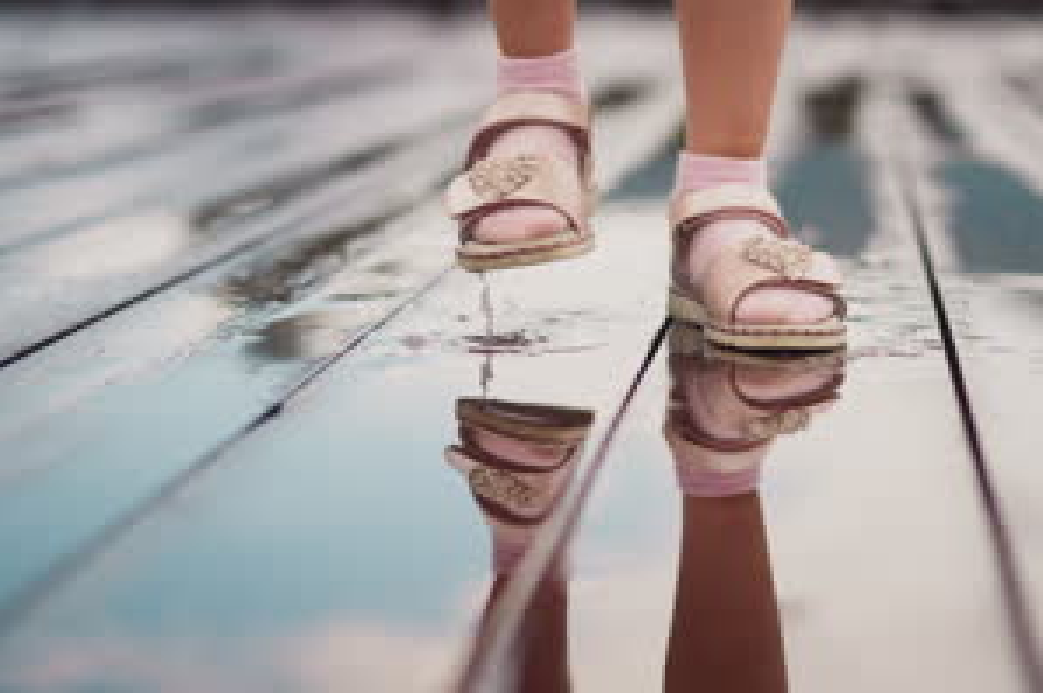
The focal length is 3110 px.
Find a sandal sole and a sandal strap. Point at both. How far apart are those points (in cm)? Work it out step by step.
Sandal sole: pixel (757, 334), depth ≈ 156.3 cm
Sandal strap: pixel (519, 190), depth ≈ 167.4 cm
Gap across the image ≈ 14.8 cm
Depth gap = 167.4 − 156.3 = 11.1 cm
Distance = √(gap across the image² + depth gap²) = √(14.8² + 11.1²) = 18.5 cm
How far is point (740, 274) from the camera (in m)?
1.571
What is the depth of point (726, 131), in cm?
164.8
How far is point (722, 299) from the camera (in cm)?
156.9
